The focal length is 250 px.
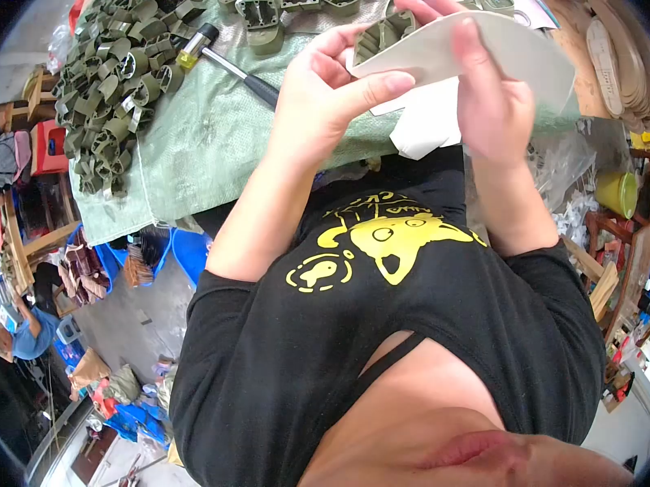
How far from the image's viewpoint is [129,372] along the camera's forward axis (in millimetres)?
1844

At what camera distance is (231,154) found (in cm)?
33.1

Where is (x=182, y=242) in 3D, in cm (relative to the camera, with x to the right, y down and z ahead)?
(-70.9, -0.5, 110.8)

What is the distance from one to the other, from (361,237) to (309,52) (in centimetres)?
18.2

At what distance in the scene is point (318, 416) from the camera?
0.141 m

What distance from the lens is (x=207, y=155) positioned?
0.334 meters

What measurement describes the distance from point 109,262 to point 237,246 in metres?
1.788

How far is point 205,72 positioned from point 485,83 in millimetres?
376

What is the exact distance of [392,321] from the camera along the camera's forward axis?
0.182 metres

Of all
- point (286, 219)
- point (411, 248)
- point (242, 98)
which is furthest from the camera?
point (242, 98)

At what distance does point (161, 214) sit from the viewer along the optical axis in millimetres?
359

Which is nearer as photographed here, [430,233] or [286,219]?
[430,233]

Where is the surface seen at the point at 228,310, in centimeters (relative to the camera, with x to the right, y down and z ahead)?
(-9.6, 6.6, 23.1)

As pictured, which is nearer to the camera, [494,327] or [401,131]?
[494,327]

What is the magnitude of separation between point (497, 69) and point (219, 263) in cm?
33.0

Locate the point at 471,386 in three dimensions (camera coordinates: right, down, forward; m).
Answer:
(0.103, 0.100, 0.132)

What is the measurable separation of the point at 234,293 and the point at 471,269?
23.7 cm

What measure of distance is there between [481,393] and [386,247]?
0.158m

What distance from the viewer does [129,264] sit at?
1109mm

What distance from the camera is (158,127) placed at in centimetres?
32.3

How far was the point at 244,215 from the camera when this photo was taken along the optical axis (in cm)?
24.8

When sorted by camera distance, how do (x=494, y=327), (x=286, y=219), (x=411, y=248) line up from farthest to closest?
(x=286, y=219)
(x=411, y=248)
(x=494, y=327)
